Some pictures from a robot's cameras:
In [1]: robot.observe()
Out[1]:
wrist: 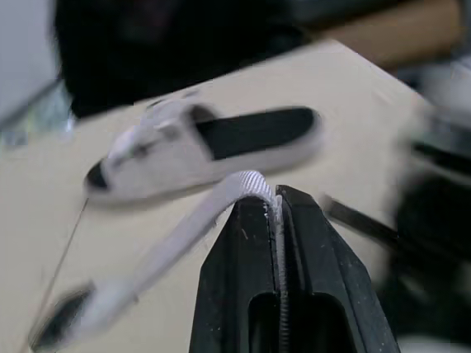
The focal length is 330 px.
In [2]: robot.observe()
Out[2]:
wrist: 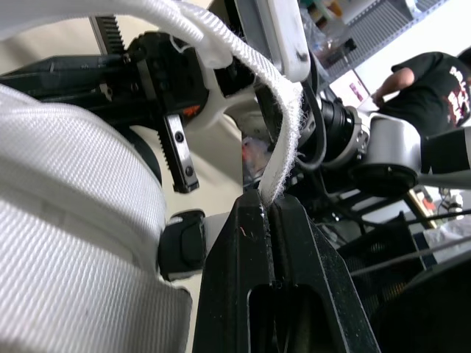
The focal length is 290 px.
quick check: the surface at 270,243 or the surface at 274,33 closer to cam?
the surface at 270,243
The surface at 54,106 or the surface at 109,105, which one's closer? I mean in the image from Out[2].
the surface at 54,106
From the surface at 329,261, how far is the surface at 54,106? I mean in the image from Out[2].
93 mm
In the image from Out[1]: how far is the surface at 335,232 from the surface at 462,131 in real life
86 mm
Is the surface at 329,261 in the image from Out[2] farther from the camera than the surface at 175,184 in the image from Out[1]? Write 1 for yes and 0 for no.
0
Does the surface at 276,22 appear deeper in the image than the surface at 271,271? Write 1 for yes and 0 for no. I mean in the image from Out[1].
1
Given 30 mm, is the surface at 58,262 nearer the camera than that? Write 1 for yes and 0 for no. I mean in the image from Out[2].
0
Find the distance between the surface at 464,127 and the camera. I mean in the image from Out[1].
121 mm
